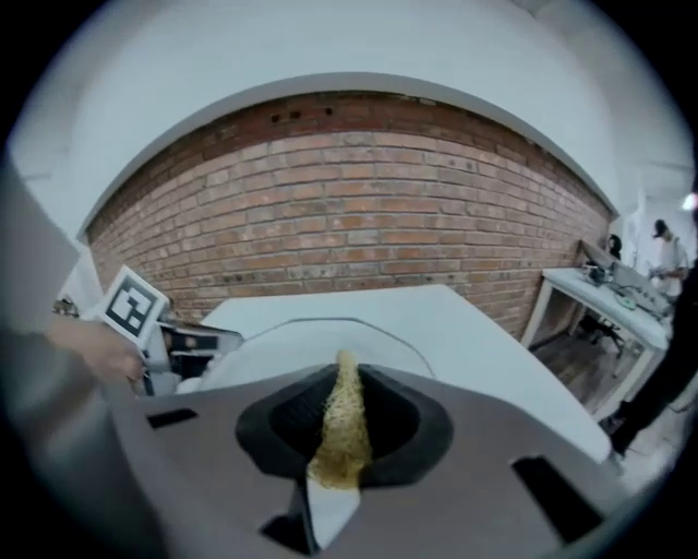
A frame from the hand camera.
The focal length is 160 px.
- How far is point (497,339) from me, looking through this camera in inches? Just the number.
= 11.0
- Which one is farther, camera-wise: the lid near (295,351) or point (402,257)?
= point (402,257)
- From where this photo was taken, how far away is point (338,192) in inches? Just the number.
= 20.9
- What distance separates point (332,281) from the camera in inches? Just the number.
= 25.6
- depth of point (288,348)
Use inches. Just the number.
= 12.5
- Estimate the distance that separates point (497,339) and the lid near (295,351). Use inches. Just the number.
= 17.2
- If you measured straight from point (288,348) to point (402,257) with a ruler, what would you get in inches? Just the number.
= 20.2
